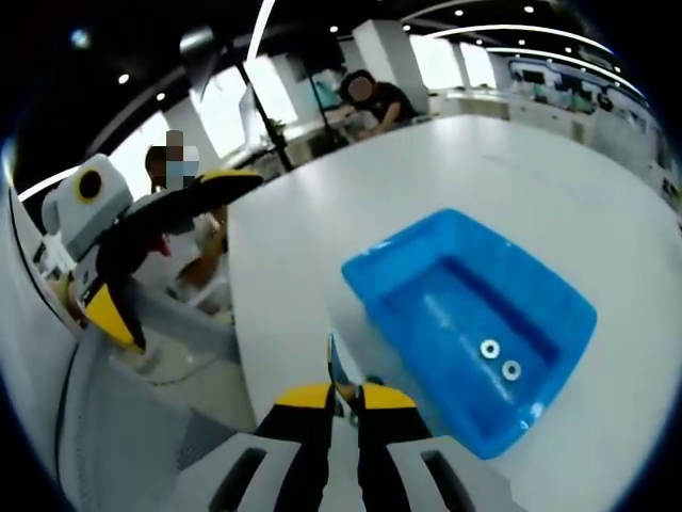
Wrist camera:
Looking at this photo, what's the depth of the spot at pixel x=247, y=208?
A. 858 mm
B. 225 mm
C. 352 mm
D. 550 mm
D
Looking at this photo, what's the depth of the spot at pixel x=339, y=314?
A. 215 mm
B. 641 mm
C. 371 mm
A
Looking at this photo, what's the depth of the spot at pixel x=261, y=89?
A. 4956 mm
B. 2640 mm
B
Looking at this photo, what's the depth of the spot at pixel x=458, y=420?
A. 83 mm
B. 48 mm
A
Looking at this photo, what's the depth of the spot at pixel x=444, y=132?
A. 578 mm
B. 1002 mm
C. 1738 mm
A
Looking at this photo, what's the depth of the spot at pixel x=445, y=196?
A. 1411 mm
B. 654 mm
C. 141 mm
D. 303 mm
D
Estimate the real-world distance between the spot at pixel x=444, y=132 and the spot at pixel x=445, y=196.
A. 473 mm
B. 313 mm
A
